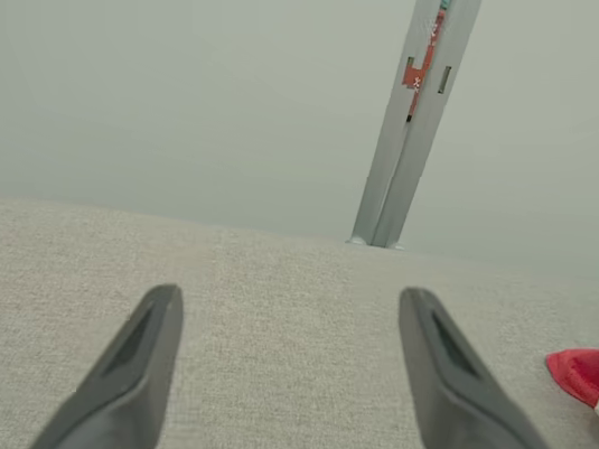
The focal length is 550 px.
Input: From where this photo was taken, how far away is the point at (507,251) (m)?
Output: 0.873 m
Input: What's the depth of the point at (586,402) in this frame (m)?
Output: 0.336 m
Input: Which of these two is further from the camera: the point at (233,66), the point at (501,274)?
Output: The point at (233,66)
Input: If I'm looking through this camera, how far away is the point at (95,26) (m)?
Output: 0.680 m
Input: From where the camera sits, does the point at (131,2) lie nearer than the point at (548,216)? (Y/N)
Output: Y
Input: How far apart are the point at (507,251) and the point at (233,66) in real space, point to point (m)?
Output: 0.502 m
